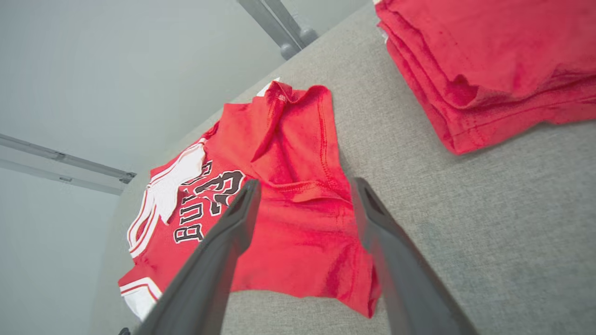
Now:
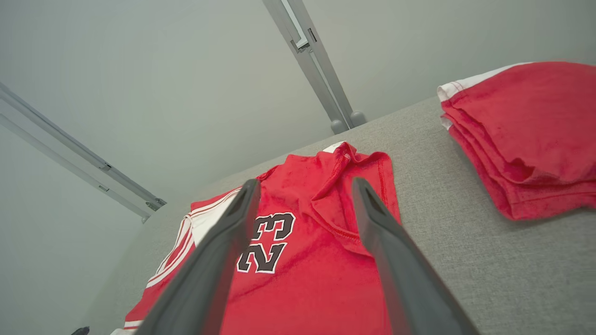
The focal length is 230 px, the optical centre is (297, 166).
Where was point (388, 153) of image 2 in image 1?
[327, 85]
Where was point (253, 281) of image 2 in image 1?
hidden
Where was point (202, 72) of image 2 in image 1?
[107, 21]
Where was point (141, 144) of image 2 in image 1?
[82, 122]
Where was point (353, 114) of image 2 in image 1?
[302, 33]
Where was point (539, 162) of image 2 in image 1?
[487, 75]
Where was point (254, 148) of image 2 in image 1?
[206, 98]
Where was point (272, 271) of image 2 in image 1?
hidden
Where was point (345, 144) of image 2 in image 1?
[275, 84]
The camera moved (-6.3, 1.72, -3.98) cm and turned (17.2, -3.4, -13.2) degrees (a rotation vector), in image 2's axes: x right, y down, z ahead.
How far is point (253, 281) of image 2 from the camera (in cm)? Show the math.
In image 1: hidden, so can't triangulate
Estimated depth ≈ 27.6 cm
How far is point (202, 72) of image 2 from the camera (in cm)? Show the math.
In image 1: (107, 21)
Lens distortion: too large to triangulate
Estimated depth ≈ 66.9 cm
